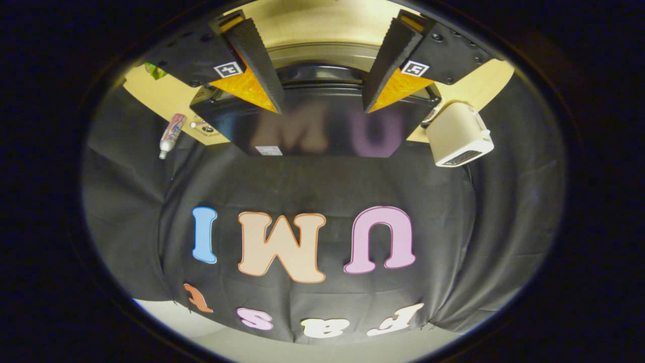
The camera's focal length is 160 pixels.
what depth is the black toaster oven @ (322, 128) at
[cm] 23.5
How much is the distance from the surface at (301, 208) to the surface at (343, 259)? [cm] 27.7
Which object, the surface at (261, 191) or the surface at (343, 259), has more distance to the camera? surface at (261, 191)
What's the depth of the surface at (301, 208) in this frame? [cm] 59.9
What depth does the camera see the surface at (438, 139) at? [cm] 39.6
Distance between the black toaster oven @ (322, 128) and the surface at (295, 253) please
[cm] 52.4
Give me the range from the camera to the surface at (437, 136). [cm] 40.0
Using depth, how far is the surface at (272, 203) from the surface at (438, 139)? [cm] 63.5
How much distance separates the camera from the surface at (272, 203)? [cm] 61.0
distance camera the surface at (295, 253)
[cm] 54.3
